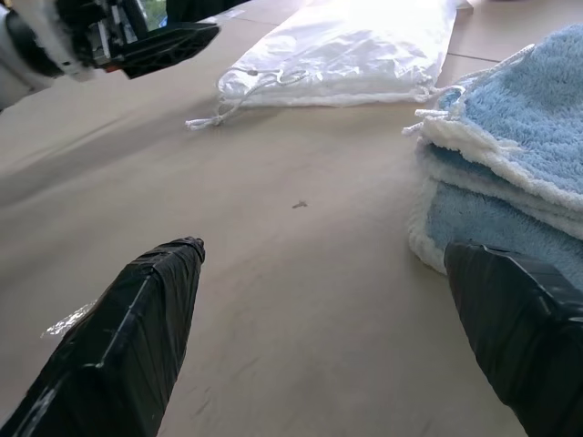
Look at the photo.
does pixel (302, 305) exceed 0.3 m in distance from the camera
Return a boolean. False
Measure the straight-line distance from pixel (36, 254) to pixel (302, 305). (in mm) Roughly 181 mm.
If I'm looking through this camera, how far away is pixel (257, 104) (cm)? Roughly 30.1 cm.
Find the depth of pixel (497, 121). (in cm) Roughly 16.6 cm.
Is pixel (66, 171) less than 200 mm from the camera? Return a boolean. False
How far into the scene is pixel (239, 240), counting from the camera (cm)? Roughly 19.0 cm.
